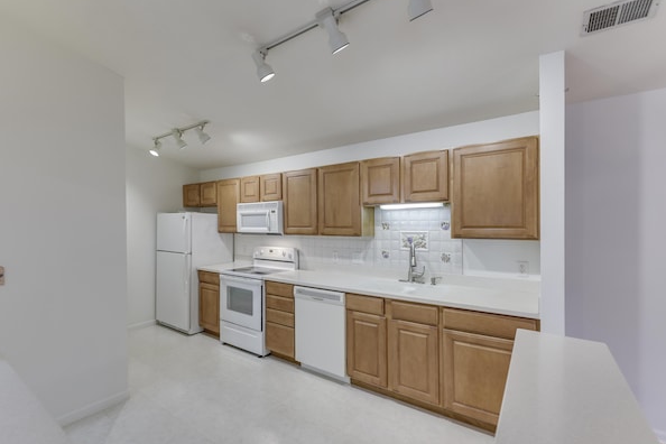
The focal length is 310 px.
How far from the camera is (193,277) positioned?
4055 mm

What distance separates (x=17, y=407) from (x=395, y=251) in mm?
2778

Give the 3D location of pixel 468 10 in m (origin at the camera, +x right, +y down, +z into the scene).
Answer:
(0.69, -1.08, 1.62)

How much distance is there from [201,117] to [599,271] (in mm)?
3699

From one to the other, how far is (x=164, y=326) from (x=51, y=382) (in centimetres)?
230

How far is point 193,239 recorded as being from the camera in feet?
13.4

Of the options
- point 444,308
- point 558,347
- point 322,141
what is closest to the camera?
point 558,347

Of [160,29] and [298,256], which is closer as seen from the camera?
[160,29]

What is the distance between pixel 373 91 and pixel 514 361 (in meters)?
2.01

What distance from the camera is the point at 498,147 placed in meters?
2.31

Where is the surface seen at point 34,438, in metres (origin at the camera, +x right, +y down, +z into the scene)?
(-0.81, 0.59, 0.80)

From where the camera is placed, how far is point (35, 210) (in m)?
2.07

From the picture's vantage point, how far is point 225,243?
14.9ft

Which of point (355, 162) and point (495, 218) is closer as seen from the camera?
point (495, 218)

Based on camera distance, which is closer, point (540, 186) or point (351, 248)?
point (540, 186)

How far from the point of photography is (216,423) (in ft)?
7.28

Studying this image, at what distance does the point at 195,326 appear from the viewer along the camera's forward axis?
13.4 ft

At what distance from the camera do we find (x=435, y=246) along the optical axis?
9.62 feet

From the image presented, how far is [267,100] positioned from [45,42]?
1.59 meters

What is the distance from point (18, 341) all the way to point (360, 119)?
3051 millimetres

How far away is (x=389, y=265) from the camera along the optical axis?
10.5ft

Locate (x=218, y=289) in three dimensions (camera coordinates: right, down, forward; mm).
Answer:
(-1463, 863, 3844)

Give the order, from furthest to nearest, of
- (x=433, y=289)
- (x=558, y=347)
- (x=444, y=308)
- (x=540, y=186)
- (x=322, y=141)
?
(x=322, y=141)
(x=433, y=289)
(x=444, y=308)
(x=540, y=186)
(x=558, y=347)
